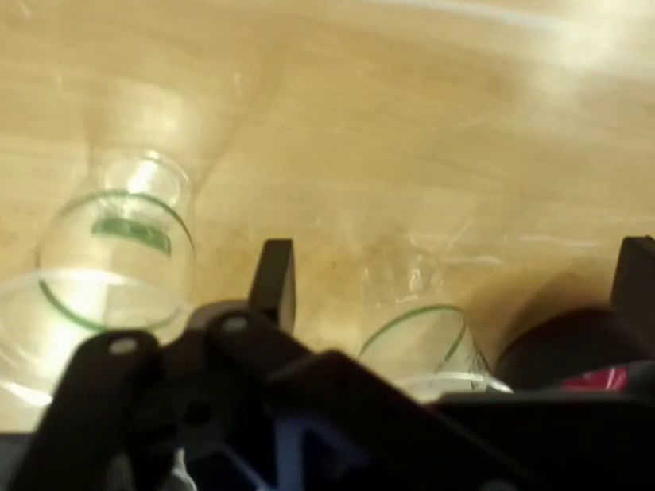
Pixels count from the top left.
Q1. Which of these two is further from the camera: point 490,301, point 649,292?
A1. point 490,301

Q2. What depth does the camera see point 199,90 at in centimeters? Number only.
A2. 27.7

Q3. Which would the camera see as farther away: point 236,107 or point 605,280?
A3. point 605,280

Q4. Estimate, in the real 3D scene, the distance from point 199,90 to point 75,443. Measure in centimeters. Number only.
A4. 21.8

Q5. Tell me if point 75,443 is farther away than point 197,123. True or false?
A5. False

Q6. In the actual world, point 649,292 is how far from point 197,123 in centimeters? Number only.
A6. 21.8

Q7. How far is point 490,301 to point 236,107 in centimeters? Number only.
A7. 20.1

